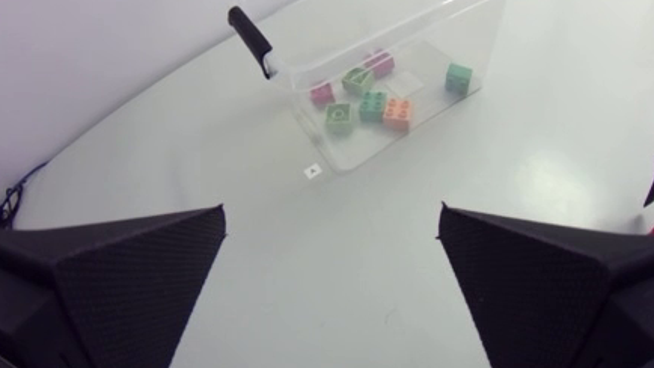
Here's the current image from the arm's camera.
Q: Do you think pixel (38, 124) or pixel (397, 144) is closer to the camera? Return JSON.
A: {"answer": "pixel (397, 144)"}
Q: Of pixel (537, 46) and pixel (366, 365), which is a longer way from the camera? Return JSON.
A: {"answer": "pixel (537, 46)"}
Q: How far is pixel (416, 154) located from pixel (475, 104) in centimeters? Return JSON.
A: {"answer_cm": 10.9}
